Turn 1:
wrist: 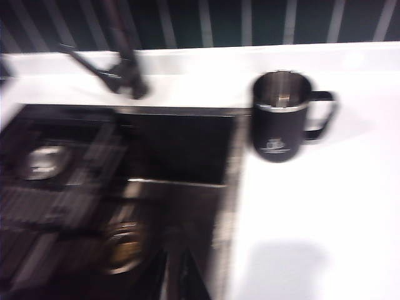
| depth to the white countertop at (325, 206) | 0.37 m |
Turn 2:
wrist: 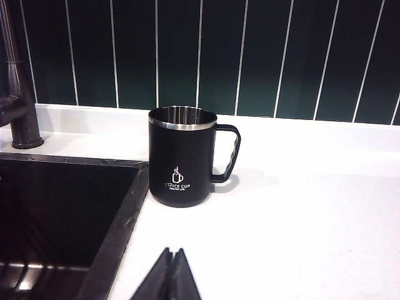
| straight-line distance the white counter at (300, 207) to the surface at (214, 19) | 0.35 m |
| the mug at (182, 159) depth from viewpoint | 0.33 m |
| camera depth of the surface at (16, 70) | 0.45 m |
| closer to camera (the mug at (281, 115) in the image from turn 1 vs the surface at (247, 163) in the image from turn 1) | The mug at (281, 115) in the image from turn 1 |
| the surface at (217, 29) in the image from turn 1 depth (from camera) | 0.55 m |
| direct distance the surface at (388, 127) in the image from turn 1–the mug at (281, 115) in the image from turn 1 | 0.21 m |
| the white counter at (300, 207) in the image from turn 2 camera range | 0.37 m |
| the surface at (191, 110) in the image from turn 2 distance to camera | 0.38 m |
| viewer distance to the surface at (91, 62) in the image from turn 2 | 0.53 m |
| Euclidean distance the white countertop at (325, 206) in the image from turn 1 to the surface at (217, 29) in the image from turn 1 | 0.37 m |
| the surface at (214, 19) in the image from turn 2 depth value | 0.50 m |
